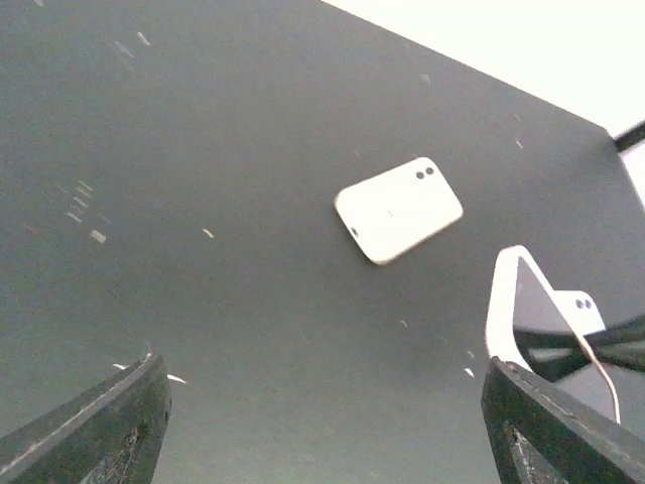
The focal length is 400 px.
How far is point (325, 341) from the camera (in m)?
0.315
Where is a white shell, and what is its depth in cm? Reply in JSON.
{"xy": [398, 209], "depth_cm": 39.7}
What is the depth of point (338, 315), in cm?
33.0
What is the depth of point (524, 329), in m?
0.245
